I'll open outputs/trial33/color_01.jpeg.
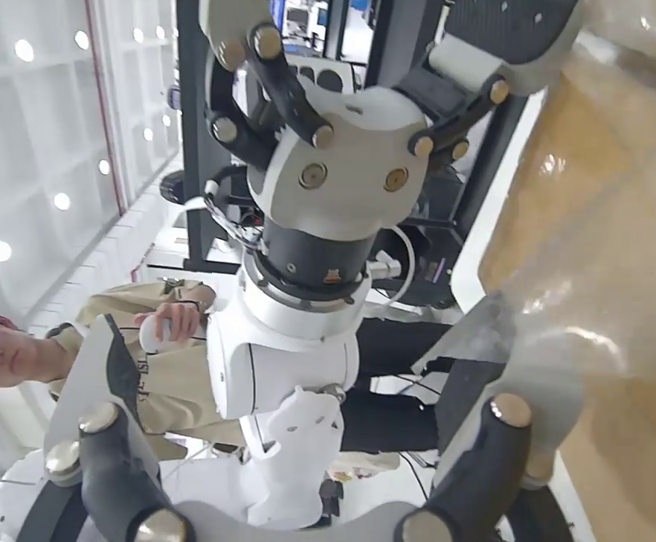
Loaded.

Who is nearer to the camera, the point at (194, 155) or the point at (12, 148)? the point at (194, 155)
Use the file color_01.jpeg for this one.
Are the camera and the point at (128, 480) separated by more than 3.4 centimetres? yes
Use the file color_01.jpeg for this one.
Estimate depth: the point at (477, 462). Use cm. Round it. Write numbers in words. seven centimetres
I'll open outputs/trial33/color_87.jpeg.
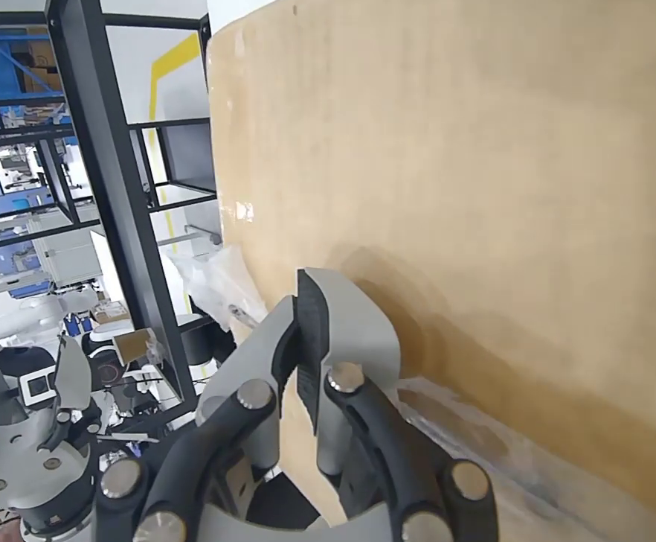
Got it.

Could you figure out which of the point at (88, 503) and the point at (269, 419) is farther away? the point at (88, 503)
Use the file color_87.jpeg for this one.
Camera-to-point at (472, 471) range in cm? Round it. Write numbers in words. seven centimetres
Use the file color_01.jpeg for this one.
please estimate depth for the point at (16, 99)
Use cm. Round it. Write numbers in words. three hundred sixty-eight centimetres
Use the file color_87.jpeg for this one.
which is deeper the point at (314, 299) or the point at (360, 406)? the point at (314, 299)
